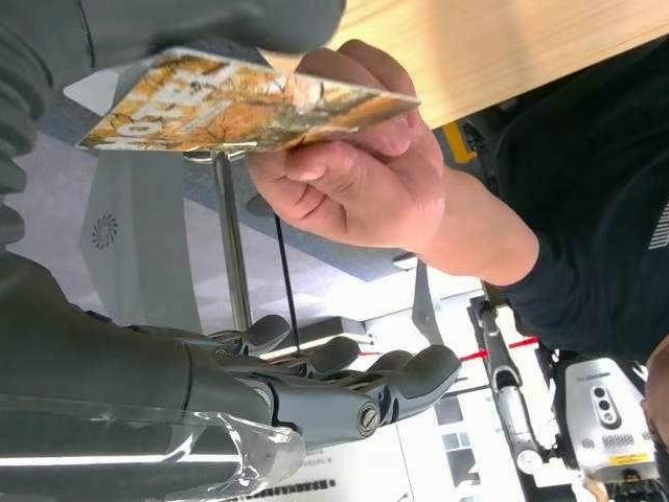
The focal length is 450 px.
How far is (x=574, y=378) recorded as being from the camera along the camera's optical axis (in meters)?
1.576

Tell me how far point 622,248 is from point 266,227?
224.5cm

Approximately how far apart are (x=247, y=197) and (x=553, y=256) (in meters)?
1.886

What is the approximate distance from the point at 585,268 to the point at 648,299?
96mm

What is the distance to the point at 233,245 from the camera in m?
1.576

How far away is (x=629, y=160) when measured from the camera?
25.53 inches

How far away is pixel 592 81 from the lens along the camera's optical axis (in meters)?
0.676

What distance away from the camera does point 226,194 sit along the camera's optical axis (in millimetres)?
1648

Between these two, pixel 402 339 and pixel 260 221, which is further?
pixel 402 339

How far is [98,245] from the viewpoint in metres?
1.192

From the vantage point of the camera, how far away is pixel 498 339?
185.0 cm

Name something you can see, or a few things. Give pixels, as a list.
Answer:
- yellow-orange card (237, 104)

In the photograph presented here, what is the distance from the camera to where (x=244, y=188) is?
2.260 m

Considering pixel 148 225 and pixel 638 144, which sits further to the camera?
pixel 148 225

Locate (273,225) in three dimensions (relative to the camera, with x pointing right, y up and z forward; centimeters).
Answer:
(-37.1, 15.4, 272.4)

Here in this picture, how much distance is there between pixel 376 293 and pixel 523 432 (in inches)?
126.98

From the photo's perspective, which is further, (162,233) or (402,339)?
(402,339)

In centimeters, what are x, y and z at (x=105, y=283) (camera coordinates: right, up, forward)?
(-60.1, -8.6, 115.8)
